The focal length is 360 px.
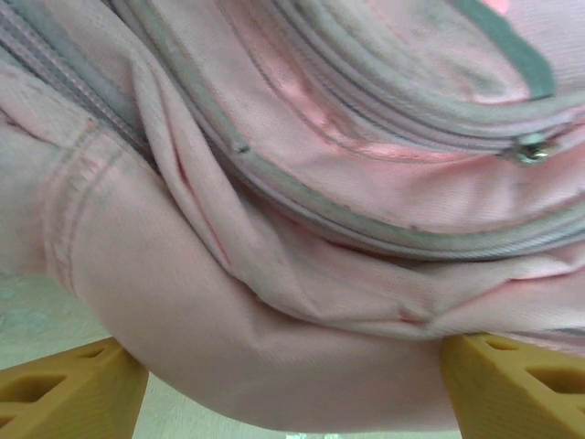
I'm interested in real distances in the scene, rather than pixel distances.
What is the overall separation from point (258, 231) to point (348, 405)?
0.057 m

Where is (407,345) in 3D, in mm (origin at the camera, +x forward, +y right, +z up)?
(96, 32, -34)

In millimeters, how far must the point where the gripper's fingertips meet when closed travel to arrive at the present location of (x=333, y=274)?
22

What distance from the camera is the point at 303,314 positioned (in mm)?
89

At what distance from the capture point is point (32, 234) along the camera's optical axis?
0.085 metres

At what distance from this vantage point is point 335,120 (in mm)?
97

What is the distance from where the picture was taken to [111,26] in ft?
0.276

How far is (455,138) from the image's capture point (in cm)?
9.4

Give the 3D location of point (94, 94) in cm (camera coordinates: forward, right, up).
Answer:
(8.5, -4.7, 3.0)

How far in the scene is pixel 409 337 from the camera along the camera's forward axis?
90 millimetres

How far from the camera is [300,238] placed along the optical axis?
9.7 cm

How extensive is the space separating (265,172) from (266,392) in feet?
0.192

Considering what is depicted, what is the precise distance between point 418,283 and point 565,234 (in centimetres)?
3.8

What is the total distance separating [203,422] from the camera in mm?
149

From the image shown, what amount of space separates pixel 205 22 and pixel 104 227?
0.056m

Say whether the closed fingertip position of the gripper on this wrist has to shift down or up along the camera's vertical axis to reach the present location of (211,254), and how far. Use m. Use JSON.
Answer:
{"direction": "up", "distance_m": 0.026}

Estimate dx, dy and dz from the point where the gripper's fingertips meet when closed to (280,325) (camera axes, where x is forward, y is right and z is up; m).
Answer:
(0.000, -0.004, 0.007)

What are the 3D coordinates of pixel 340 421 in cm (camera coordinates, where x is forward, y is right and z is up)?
(10.4, 1.5, -5.9)

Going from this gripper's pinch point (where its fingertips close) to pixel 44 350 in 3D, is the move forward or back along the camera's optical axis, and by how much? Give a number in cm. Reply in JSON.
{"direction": "forward", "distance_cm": 3.9}

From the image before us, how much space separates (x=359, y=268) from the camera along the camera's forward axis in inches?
3.71
